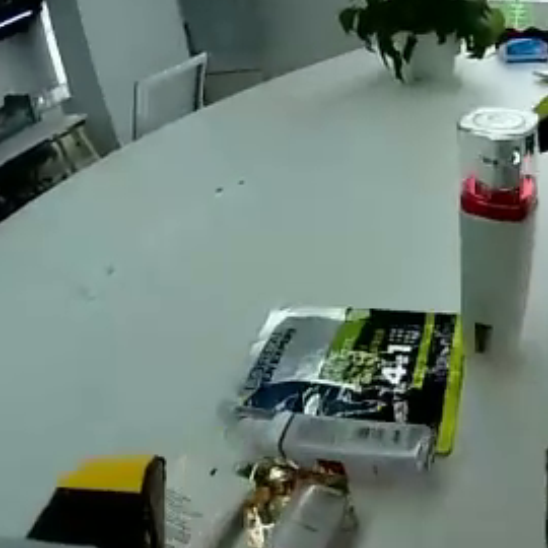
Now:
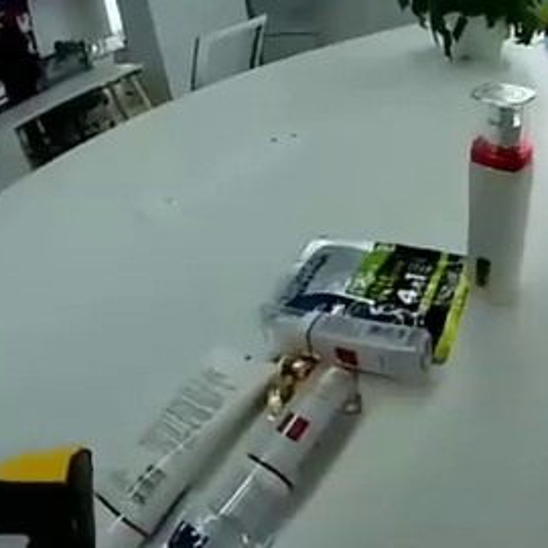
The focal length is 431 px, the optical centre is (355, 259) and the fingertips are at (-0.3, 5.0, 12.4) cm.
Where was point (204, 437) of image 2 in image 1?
out of view
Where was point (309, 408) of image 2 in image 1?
[294, 541]
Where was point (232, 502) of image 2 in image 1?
out of view
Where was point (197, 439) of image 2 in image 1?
out of view
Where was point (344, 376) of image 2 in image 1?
[330, 495]
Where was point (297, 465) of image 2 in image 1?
out of view
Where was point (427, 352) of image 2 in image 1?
[428, 450]
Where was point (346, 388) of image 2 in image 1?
[335, 510]
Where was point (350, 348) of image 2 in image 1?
[334, 458]
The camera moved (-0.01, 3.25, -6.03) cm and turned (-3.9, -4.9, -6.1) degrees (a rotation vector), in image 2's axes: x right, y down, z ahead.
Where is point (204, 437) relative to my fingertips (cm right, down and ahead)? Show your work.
In image 1: out of view, so can't triangulate
Depth: about 24.4 cm
Right of the camera: about -9.5 cm
Down from the camera: about 11.2 cm
From the fingertips = (right, down, depth) - fingertips = (-9.5, 11.2, 24.4) - (-0.3, 5.0, 12.4) = (-9.2, 6.2, 12.0) cm
Would the fingertips close on that exact spot? no
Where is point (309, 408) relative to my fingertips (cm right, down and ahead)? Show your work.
In image 1: (294, 541)
Lens distortion: too large to triangulate
Depth: about 24.5 cm
Right of the camera: about -2.7 cm
Down from the camera: about 8.9 cm
From the fingertips = (right, down, depth) - fingertips = (-2.7, 8.9, 24.5) - (-0.3, 5.0, 12.4) = (-2.4, 3.9, 12.1) cm
Would the fingertips close on that exact spot? no
